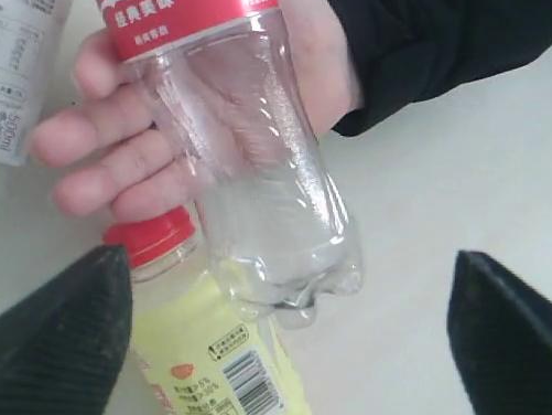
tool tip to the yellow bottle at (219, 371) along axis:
95 mm.
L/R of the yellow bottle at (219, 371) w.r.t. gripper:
Left.
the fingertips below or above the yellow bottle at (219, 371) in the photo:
Above.
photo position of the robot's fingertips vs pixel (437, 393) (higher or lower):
Higher.
